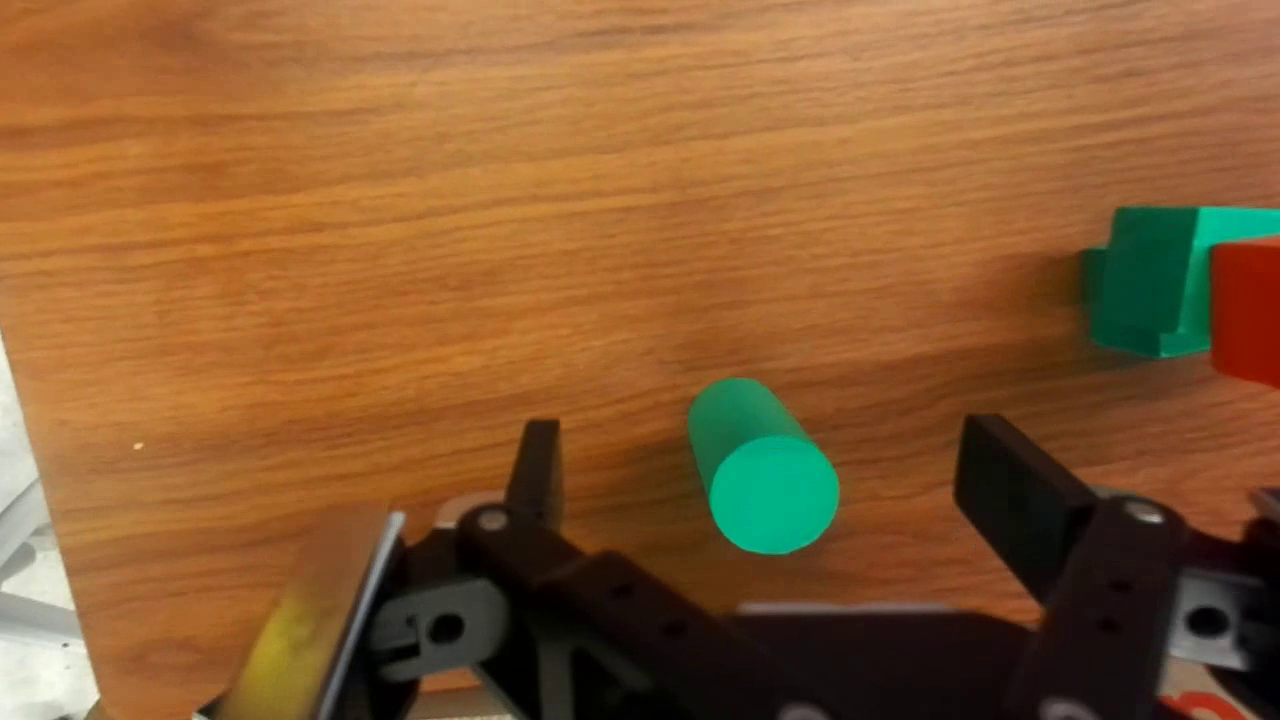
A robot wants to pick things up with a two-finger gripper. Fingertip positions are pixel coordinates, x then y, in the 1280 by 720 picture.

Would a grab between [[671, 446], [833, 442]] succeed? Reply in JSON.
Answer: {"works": true}

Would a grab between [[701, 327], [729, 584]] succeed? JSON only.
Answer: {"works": true}

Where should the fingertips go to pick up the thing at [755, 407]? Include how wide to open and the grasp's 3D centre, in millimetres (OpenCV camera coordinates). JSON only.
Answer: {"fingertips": [[666, 495], [840, 411]], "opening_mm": 53, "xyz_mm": [30, 25, 202]}

